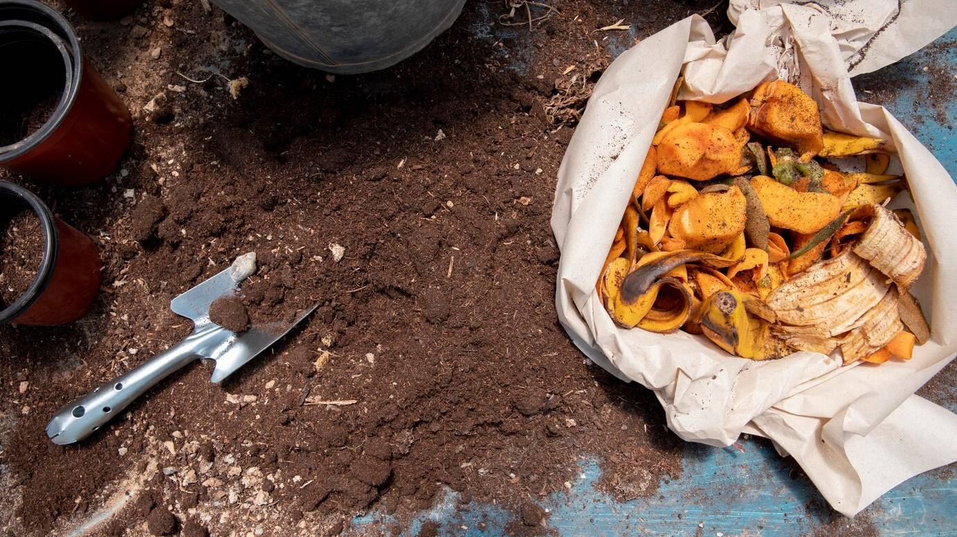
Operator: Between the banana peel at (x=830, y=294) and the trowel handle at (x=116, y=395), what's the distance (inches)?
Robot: roughly 23.9 in
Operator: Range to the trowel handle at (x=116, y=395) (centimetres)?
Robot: roughly 54.2 cm
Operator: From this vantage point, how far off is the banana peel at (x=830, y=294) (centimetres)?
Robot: roughly 55.6 cm
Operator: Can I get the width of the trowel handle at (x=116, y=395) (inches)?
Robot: roughly 1.0 in
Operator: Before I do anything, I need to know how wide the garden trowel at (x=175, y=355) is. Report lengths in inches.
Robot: roughly 3.0 in
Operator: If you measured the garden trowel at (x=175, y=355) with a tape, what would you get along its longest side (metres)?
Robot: roughly 0.249 m
